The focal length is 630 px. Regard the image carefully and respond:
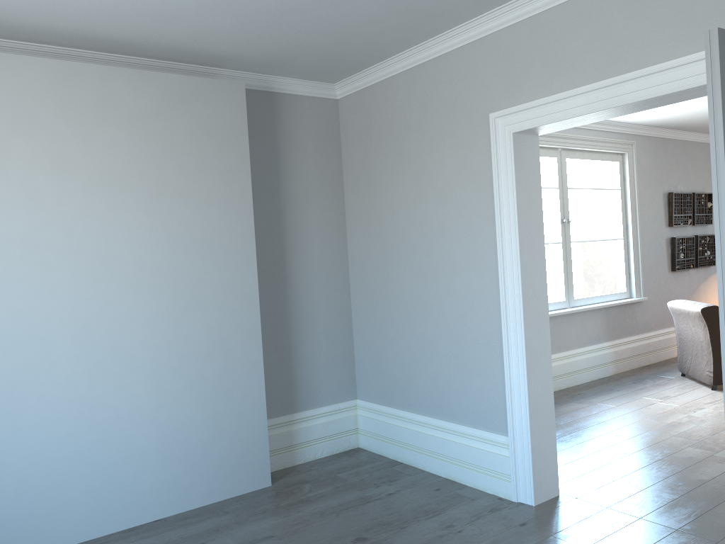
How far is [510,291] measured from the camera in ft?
11.5

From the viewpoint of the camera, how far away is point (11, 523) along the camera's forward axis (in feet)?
10.5

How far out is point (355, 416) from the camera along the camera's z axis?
4759 millimetres

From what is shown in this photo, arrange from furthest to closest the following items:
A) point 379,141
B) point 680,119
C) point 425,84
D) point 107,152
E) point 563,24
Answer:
1. point 680,119
2. point 379,141
3. point 425,84
4. point 107,152
5. point 563,24

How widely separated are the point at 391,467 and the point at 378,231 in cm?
163

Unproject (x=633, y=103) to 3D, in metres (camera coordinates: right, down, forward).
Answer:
(1.24, -0.76, 2.88)

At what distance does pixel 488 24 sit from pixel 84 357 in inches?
114

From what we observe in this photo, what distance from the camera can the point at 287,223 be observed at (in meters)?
4.50

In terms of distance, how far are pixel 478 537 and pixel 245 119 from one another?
9.18ft

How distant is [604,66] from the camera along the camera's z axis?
118 inches

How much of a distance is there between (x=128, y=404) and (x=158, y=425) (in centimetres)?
22

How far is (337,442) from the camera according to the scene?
183 inches

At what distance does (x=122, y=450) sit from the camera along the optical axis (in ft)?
11.6

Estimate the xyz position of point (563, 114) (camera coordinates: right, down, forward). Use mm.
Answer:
(1018, -776, 3174)

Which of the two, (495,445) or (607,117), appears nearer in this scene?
(607,117)

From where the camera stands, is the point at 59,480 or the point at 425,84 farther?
the point at 425,84

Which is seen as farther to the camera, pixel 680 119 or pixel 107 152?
pixel 680 119

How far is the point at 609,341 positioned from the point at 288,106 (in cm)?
441

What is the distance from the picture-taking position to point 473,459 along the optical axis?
3.80m

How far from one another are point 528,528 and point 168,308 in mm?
2324

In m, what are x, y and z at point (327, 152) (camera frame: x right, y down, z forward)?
(-0.26, -0.87, 4.72)

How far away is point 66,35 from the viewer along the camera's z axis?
340 cm

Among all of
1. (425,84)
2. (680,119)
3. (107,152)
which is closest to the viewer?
(107,152)
